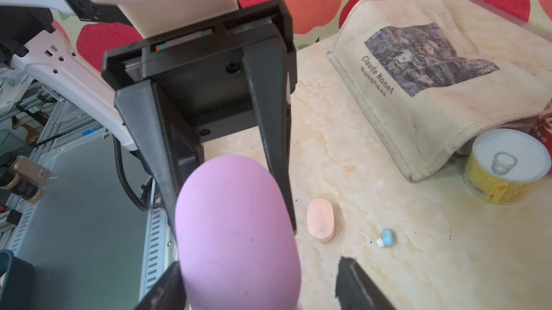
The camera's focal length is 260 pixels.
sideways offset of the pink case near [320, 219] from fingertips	8.9 cm to the right
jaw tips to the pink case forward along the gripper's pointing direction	23.1 cm
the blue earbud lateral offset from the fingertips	17.3 cm to the right
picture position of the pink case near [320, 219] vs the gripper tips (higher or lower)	higher
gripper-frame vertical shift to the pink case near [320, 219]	20.4 cm down
